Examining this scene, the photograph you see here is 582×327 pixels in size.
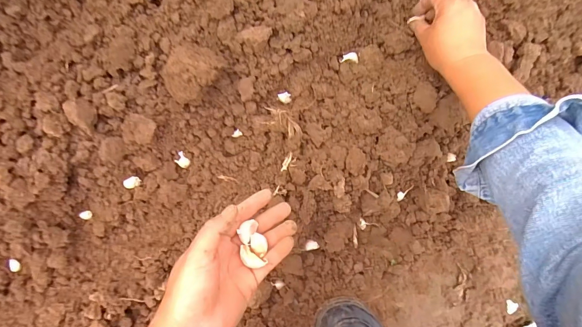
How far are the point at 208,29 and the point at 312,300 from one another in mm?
398

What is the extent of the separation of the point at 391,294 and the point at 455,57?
33.4 centimetres

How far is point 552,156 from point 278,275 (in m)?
0.38

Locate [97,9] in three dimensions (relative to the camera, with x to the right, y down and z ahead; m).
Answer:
(-0.245, -0.194, 0.424)

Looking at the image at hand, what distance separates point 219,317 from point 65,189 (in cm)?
28.1

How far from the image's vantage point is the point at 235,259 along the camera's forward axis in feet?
1.11

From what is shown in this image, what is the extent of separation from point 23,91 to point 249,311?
0.42 metres

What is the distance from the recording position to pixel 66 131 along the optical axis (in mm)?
410

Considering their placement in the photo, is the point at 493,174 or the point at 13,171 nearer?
the point at 493,174

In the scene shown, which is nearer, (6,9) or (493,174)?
(493,174)

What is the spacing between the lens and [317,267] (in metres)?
0.51

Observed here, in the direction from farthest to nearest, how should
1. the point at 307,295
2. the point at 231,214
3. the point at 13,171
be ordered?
1. the point at 307,295
2. the point at 13,171
3. the point at 231,214

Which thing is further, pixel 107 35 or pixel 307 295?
pixel 307 295

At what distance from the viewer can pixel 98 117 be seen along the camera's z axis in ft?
1.39

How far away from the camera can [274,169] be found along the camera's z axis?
46.0 centimetres

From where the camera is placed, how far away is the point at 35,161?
408 millimetres

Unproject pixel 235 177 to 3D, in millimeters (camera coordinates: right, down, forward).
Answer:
(-77, 20, 465)

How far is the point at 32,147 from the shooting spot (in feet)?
1.34

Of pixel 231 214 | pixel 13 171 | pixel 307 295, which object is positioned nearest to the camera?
pixel 231 214

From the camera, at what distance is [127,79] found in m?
0.42

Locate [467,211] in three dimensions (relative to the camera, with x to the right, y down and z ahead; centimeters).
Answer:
(26.5, 7.3, 50.6)

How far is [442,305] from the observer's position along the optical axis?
19.74 inches

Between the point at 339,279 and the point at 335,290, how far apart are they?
0.68 inches
